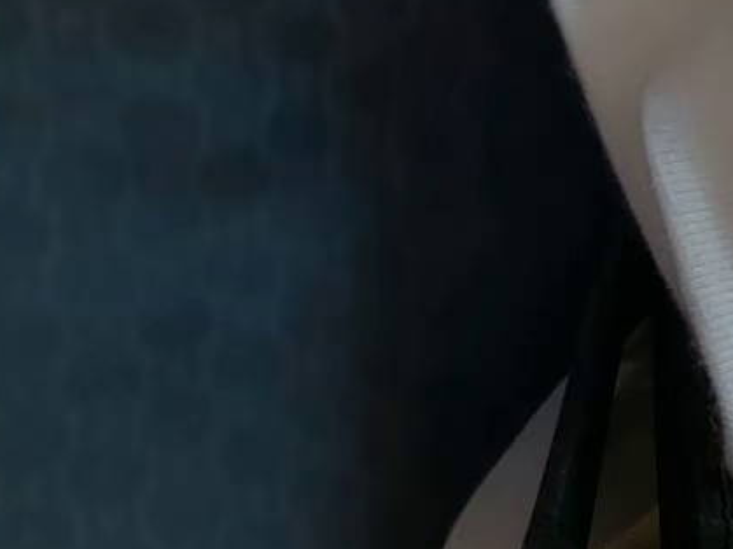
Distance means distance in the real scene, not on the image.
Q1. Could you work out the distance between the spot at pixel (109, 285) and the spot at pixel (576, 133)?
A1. Taking depth into account, the spot at pixel (109, 285) and the spot at pixel (576, 133) are 4.4 centimeters apart.

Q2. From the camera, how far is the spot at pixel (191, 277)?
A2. Seen from the camera, the spot at pixel (191, 277) lies at a depth of 9.8 centimeters.

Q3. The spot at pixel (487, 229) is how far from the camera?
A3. The spot at pixel (487, 229) sits 10.7 centimeters from the camera.

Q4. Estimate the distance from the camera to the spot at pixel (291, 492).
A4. The estimated depth of the spot at pixel (291, 492) from the camera is 10.7 centimeters.

